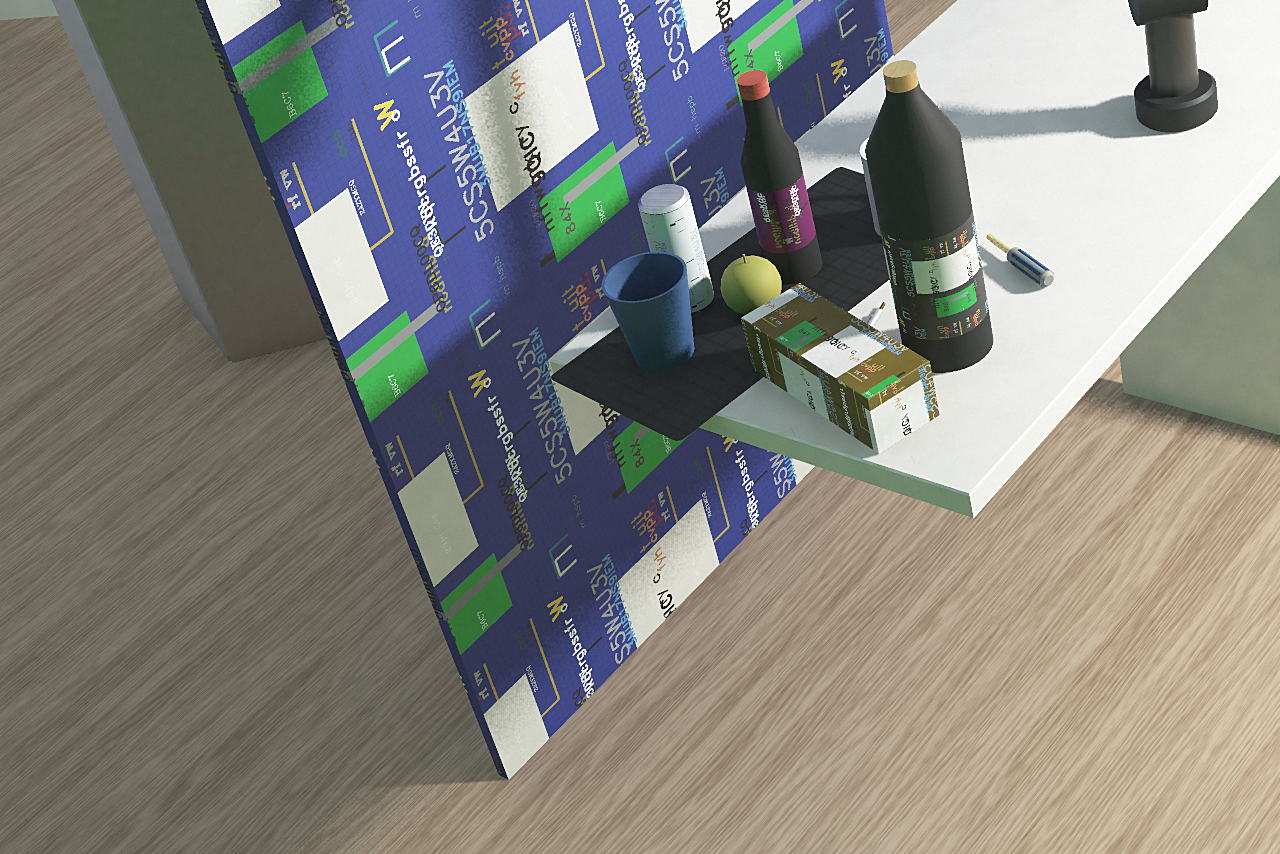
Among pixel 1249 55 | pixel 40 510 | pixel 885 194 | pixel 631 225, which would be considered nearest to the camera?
pixel 885 194

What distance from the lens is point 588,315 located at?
2.829 m

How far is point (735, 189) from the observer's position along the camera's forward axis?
2.998 meters

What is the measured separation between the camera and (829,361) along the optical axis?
202.4cm

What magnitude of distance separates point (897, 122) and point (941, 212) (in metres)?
0.096

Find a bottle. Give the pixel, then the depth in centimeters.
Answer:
(776,186), 218.3 centimeters

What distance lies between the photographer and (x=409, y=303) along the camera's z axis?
8.444ft

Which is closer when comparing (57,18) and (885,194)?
(885,194)

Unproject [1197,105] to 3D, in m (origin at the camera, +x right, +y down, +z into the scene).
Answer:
(0.592, -0.341, 2.292)

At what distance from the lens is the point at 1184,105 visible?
2291mm

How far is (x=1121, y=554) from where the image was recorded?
302.2cm

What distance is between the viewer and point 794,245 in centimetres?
222.7

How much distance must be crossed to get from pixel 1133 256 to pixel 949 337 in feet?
0.787

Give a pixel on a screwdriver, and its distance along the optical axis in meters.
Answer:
[1025, 263], 2.160 meters

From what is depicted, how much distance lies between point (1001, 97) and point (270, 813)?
1.413 meters

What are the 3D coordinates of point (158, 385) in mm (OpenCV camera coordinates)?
(-879, -76, 3939)

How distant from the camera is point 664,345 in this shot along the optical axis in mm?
2162

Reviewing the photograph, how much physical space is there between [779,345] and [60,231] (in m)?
2.788

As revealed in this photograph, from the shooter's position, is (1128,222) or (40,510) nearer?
(1128,222)
